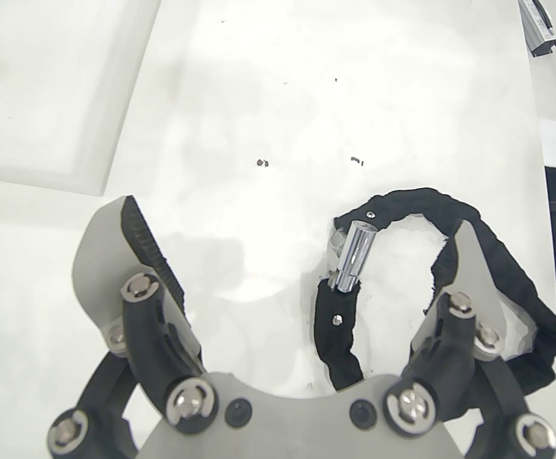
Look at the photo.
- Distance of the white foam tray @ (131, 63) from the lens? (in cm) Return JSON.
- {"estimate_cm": 22.0}
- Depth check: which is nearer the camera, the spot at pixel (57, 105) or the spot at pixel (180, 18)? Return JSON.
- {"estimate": "spot at pixel (57, 105)"}
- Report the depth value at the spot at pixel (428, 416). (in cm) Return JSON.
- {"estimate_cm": 5.8}
